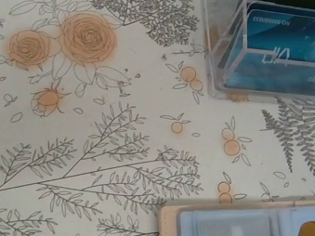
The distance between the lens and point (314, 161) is 29.3 cm.
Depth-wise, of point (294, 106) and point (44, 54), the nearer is point (44, 54).
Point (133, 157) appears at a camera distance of 24.4 cm.
